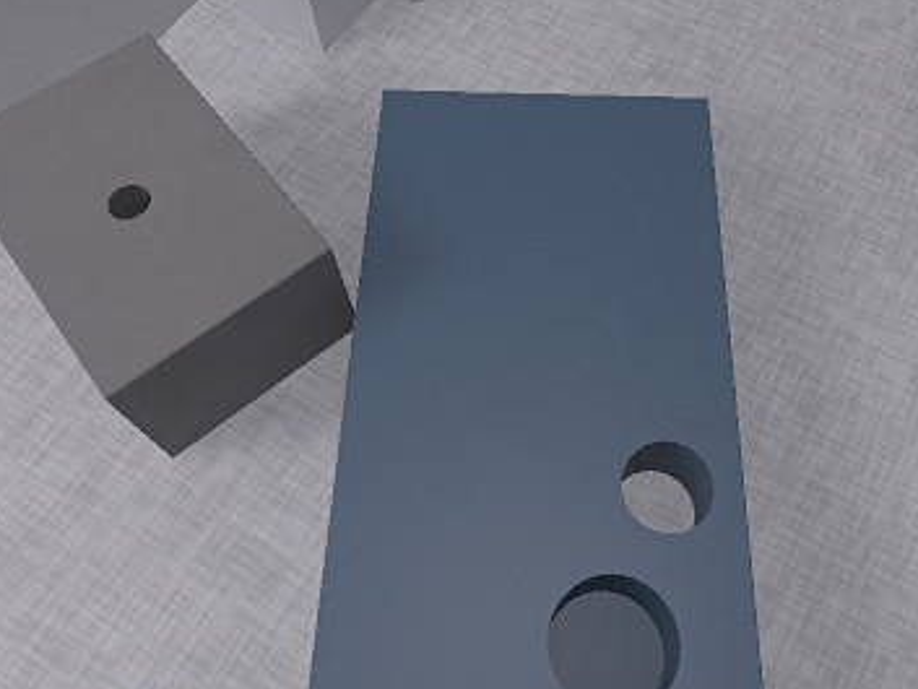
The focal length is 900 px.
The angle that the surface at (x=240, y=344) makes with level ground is 90 degrees.
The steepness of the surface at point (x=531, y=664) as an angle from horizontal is 0 degrees.
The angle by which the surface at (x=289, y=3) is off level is 90 degrees.
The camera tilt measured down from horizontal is 66 degrees.
